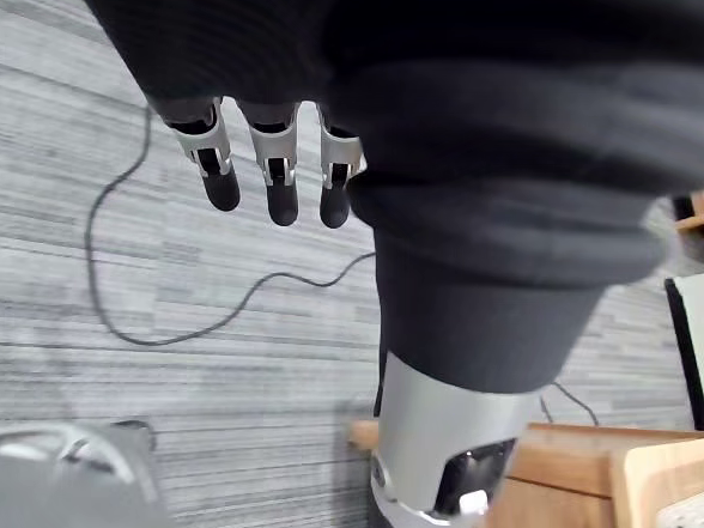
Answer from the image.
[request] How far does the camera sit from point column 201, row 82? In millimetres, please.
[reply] 78 millimetres
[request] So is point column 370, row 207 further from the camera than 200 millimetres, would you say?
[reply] no
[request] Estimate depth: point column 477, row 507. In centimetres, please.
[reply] 7.6 centimetres
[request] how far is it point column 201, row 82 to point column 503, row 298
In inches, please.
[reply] 2.9 inches
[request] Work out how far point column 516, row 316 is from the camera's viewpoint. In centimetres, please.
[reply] 6.0 centimetres
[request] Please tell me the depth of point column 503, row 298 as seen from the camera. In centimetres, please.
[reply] 5.9 centimetres
